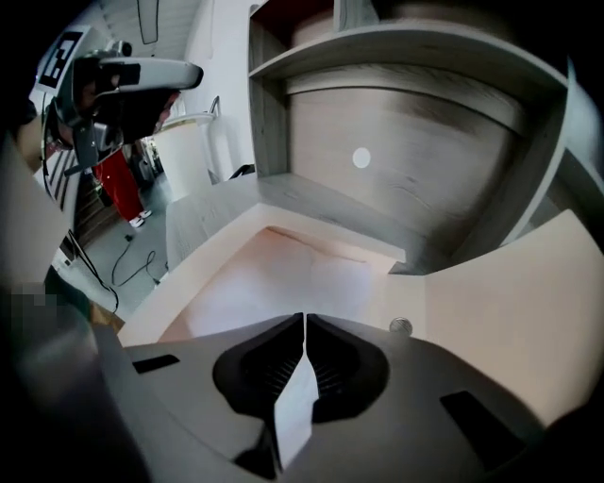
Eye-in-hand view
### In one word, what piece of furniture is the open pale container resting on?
Desk

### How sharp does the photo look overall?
Slightly soft and blurry

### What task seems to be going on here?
A gripper seems to be working at an open, pale box-like container.

### Please tell me the depth of the point at column 333, row 280 as seen from the camera. In inches, please. Number only.
7.7

### In this picture, how far from the camera is the point at column 411, row 235? In inches, please. Number only.
11.3

### Camera distance of the round snap @ column 399, row 326? In inches, please. Number only.
5.8

